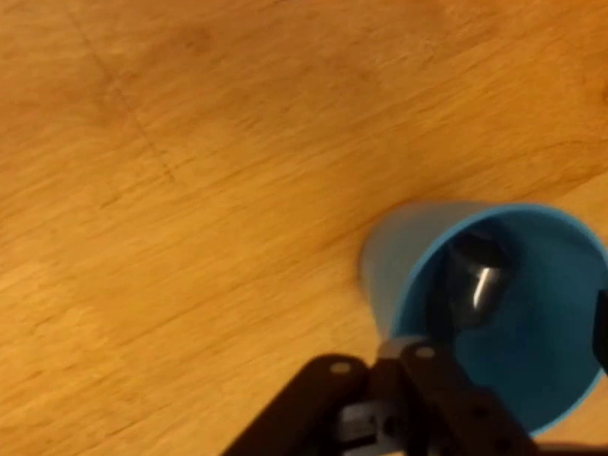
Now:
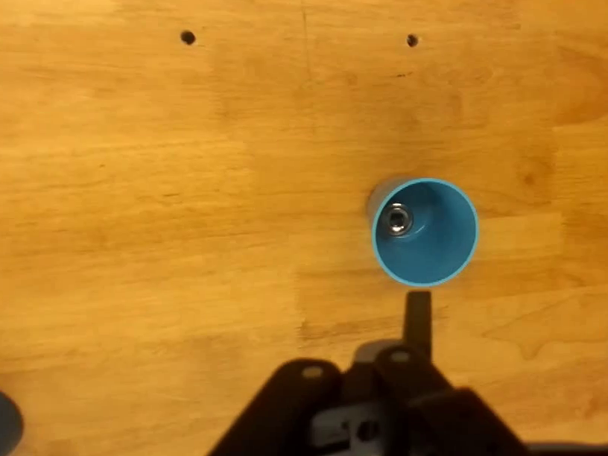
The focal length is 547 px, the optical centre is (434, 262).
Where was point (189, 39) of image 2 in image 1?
out of view
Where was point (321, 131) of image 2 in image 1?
[188, 171]
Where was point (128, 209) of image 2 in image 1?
out of view
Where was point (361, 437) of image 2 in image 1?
on the gripper
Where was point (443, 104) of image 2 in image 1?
[403, 17]
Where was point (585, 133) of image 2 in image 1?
out of view
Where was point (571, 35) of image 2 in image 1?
out of view
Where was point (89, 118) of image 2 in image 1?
out of view
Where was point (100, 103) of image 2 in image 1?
out of view
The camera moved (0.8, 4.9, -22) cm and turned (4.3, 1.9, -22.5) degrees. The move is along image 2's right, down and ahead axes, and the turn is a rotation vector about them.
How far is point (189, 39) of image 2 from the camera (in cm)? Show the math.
Same point in image 1: out of view, so can't triangulate
Depth by eye ≈ 38.1 cm
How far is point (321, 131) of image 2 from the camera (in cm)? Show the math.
Same point in image 1: (188, 171)
Lens distortion: small
Corrected for the turn = (188, 171) rotated by (-4.3, -1.9, 22.5) degrees = (216, 121)
Disparity in x = 216 - 321 = -105 px
Pixels from centre = 216 - 434 = -218 px
Depth = (focal length × move right - pixels from centre × move ahead) / disparity = (547 × 0.8 - (-218) × (-22)) / (-105) = (437.6 - 4796) / (-105) = -4358.4 / (-105) = 41.5 cm
